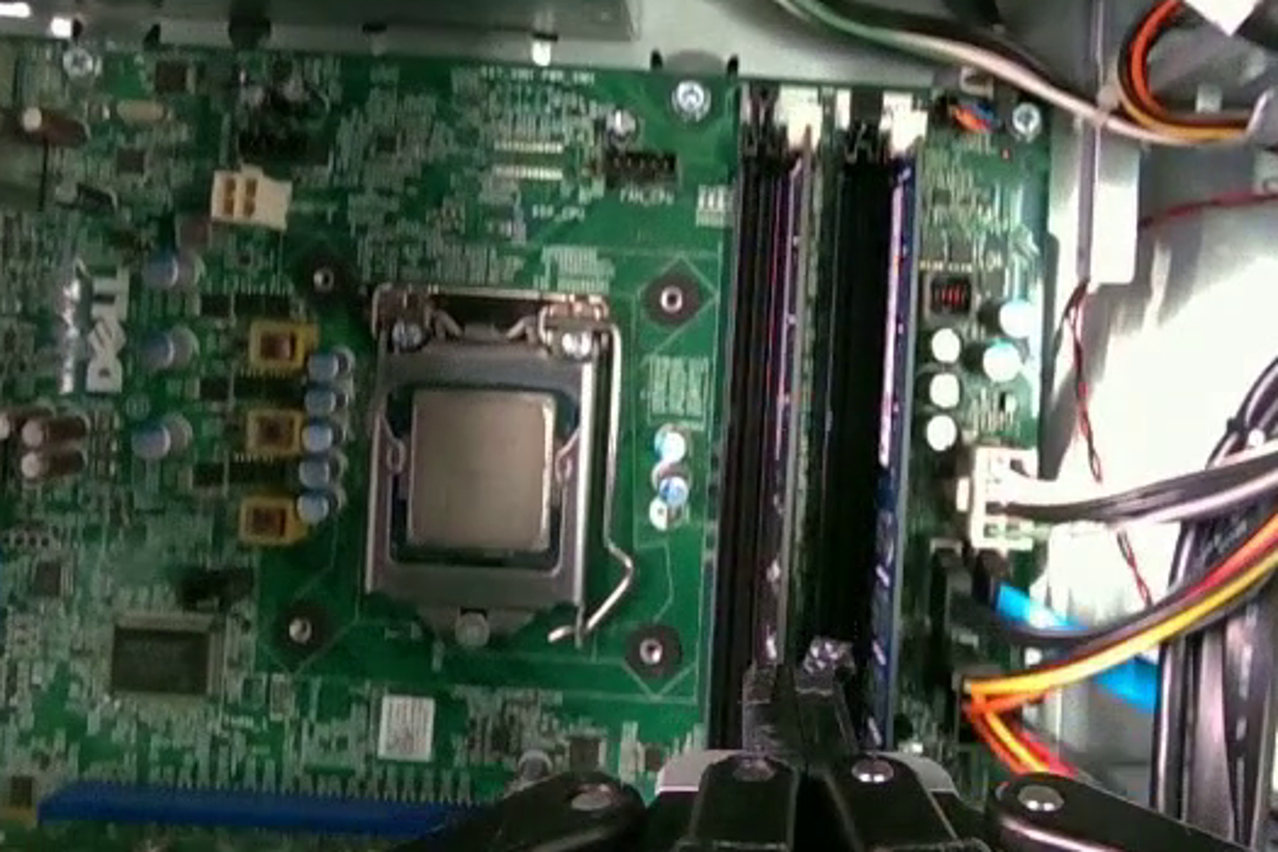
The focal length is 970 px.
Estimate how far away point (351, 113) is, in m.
0.208
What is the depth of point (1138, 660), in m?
0.170
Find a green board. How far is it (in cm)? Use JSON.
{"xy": [436, 174], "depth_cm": 20.8}
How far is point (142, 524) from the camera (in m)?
0.206
